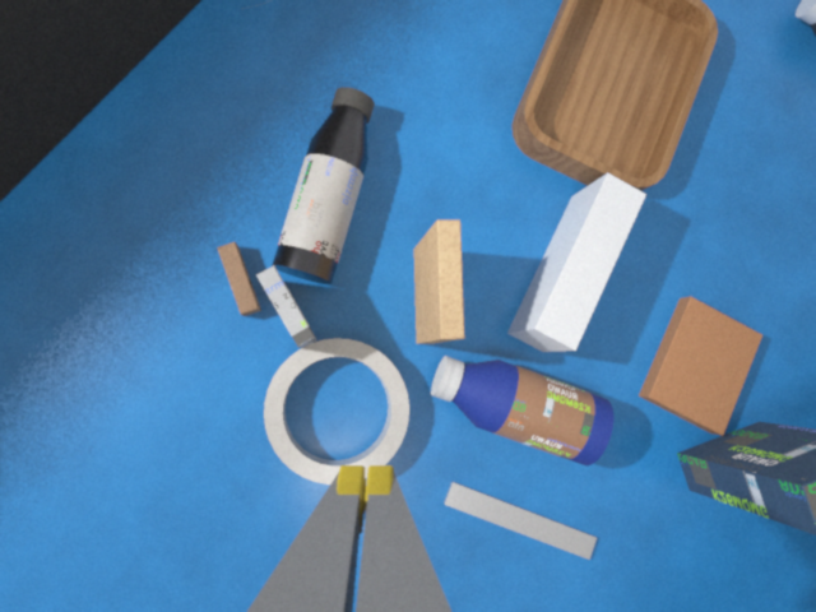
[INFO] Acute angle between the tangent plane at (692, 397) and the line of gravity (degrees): 90°
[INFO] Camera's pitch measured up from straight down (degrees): 10°
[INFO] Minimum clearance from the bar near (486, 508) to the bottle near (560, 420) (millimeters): 48 mm
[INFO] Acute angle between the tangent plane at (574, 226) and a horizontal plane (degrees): 90°
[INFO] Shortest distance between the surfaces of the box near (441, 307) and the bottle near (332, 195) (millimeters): 52 mm
